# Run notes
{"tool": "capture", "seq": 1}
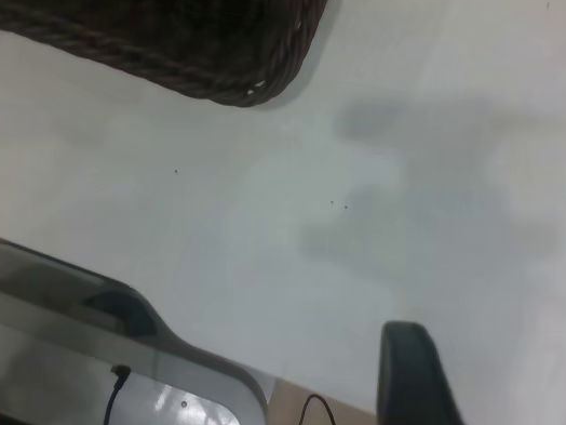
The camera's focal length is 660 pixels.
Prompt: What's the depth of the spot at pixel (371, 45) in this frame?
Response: Approximately 42.6cm.

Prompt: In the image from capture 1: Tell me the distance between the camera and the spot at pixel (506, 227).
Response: Approximately 43.4cm.

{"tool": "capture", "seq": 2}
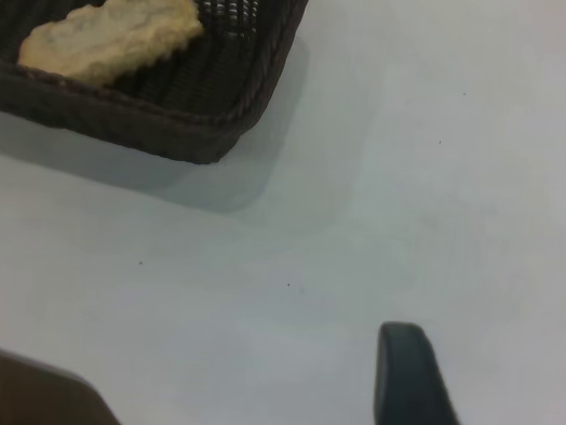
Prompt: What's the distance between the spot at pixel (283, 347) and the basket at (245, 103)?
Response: Approximately 16.5cm.

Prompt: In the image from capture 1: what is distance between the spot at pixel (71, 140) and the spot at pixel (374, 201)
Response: Approximately 21.0cm.

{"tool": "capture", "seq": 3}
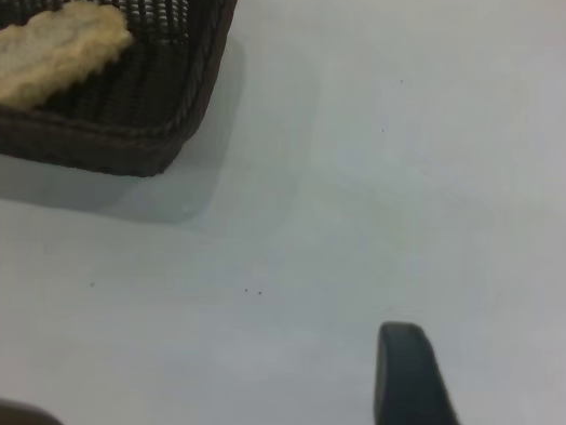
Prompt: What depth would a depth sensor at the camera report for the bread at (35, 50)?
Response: Approximately 49.2cm.

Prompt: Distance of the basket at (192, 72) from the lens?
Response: Approximately 43.5cm.

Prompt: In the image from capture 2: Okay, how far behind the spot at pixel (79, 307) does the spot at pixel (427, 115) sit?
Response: Approximately 10.0cm.

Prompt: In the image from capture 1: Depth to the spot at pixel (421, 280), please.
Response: Approximately 44.2cm.

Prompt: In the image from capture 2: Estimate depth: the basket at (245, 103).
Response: Approximately 42.2cm.

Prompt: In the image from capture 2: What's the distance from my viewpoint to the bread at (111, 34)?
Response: Approximately 50.5cm.

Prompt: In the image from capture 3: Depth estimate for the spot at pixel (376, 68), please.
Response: Approximately 57.2cm.

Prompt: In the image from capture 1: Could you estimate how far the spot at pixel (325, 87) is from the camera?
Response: Approximately 43.1cm.

